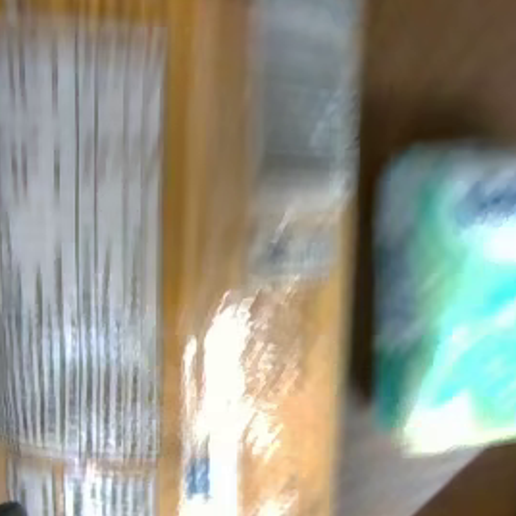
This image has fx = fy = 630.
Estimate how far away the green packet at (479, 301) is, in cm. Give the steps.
Real span ~ 6.7 cm
Endpoints: (477, 445), (483, 148)
Span in pixels = sqrt((483 - 477)**2 + (445 - 148)**2) = 297 px
Depth = focal length * real span / span in pixels = 630 * 6.7 / 297 = 14.2 cm
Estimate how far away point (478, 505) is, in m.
0.20
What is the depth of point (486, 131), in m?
0.17
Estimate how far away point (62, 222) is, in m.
0.10
